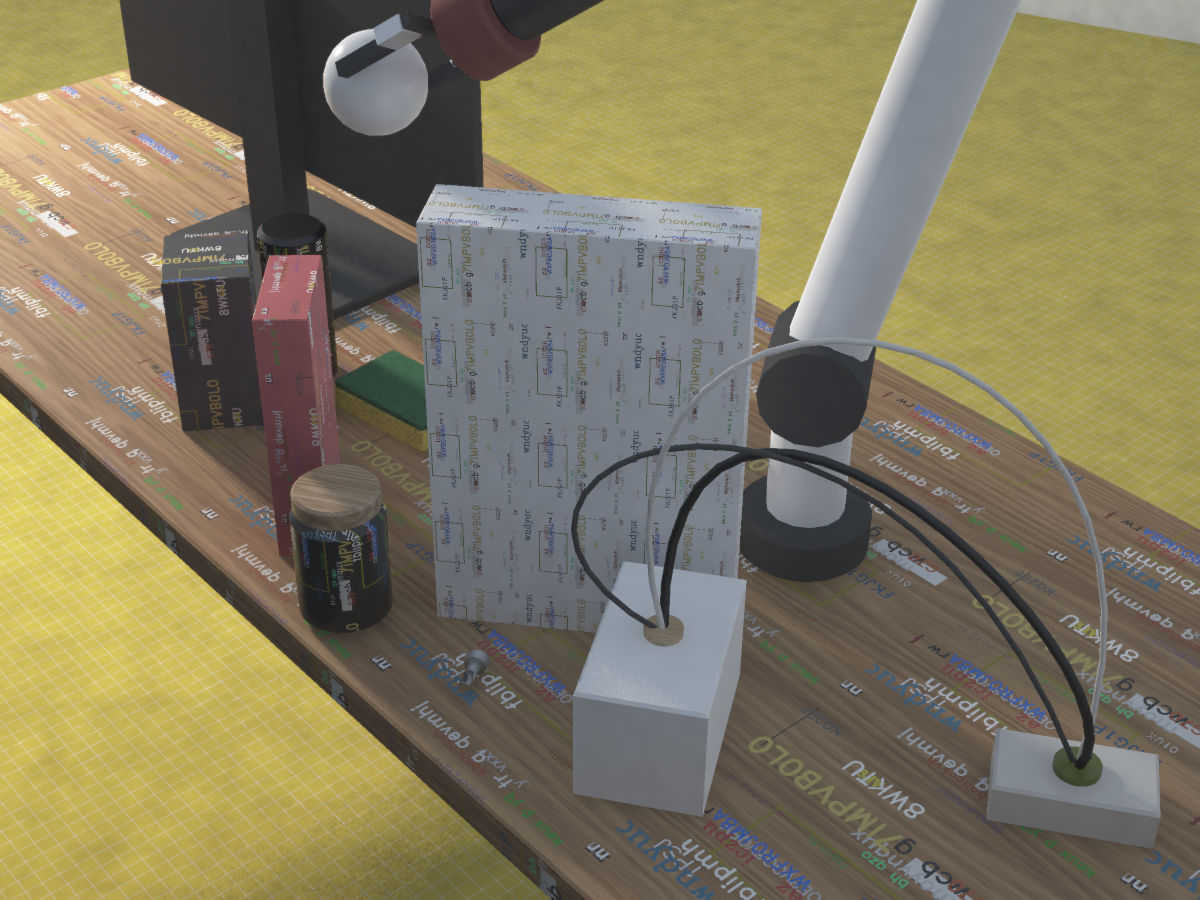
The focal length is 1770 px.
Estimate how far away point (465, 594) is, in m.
1.18
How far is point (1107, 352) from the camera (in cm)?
286.1
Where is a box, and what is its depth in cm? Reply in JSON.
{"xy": [212, 328], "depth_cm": 132.7}
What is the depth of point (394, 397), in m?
1.37
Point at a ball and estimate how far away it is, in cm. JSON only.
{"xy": [376, 88], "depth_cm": 110.0}
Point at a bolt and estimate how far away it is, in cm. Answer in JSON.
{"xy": [473, 668], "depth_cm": 113.1}
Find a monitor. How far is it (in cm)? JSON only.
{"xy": [295, 127], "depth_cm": 150.7}
